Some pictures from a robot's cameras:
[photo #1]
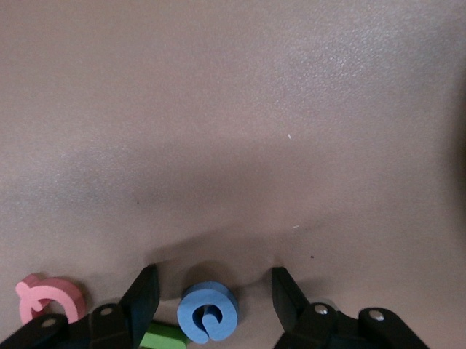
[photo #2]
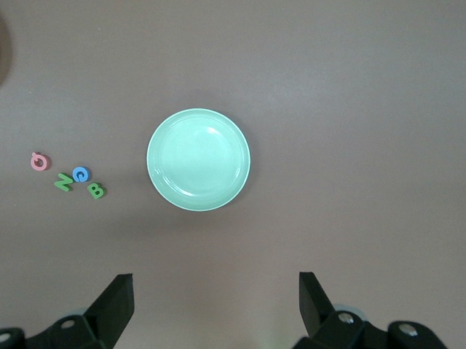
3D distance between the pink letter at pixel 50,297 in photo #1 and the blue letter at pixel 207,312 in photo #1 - 8.4 centimeters
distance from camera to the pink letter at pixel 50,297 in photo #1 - 14.8 centimeters
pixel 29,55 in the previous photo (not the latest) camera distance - 13.5 centimeters
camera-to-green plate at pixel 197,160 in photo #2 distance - 56.3 centimeters
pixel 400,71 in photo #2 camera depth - 53.6 centimeters
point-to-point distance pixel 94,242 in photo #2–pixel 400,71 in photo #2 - 71.0 centimeters
